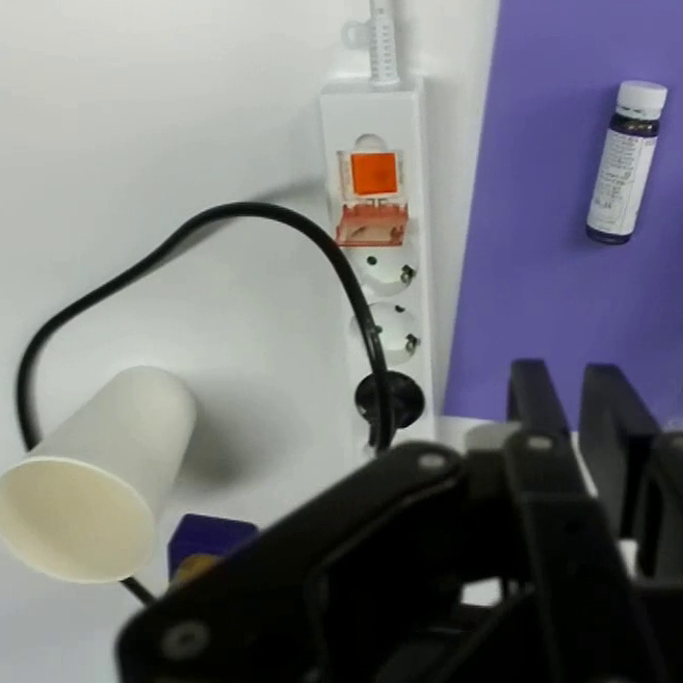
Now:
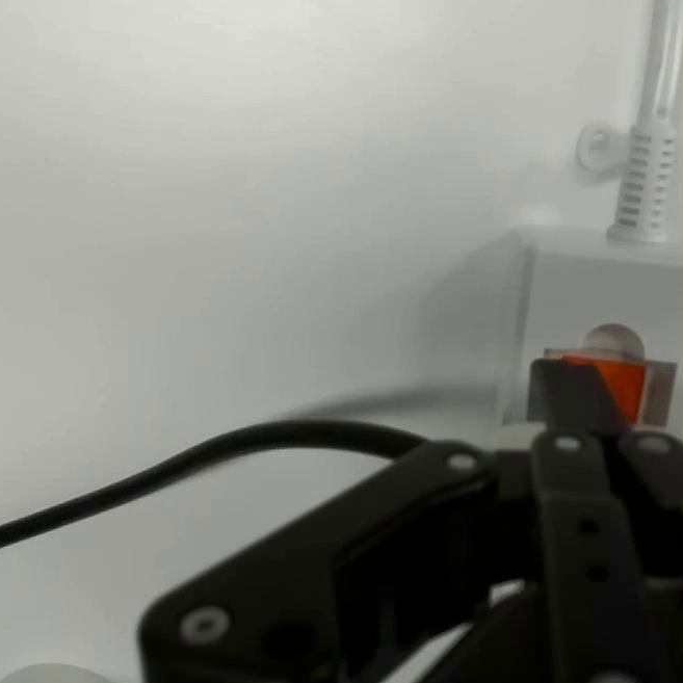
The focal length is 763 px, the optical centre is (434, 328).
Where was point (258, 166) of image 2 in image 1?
[178, 68]
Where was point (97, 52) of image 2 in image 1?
[75, 15]
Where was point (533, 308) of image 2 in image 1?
[326, 131]
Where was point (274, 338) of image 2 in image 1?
[211, 165]
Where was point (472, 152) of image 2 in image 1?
[293, 42]
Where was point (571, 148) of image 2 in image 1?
[346, 31]
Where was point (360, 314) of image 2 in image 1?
[254, 144]
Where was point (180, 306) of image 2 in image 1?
[156, 154]
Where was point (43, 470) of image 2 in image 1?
[105, 257]
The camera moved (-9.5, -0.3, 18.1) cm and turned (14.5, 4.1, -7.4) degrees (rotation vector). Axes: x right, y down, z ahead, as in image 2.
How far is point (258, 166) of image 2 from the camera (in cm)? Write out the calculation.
Same point in image 1: (178, 68)
Lens distortion: small
Corrected for the turn = (178, 68) rotated by (-14.5, -4.1, 7.4) degrees = (155, 234)
Parallax in x = 155 - 258 = -103 px
Pixels from centre = 155 - 434 = -279 px
Depth = (focal length * move right - pixels from centre * move ahead) / parallax = (763 * (-9.5) - (-279) * 18.1) / (-103) = (-7248.5 - (-5049.9)) / (-103) = -2198.6 / (-103) = 21.3 cm
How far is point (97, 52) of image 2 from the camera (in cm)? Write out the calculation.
Same point in image 1: (75, 15)
Lens distortion: small
Corrected for the turn = (75, 15) rotated by (-14.5, -4.1, 7.4) degrees = (66, 172)
Parallax in y = 172 - 52 = 120 px
Pixels from centre = 172 - 328 = -156 px
Depth = (focal length * move down - pixels from centre * move ahead) / parallax = (763 * (-0.3) - (-156) * 18.1) / 120 = (-228.9 - (-2823.6)) / 120 = 2594.7 / 120 = 21.6 cm
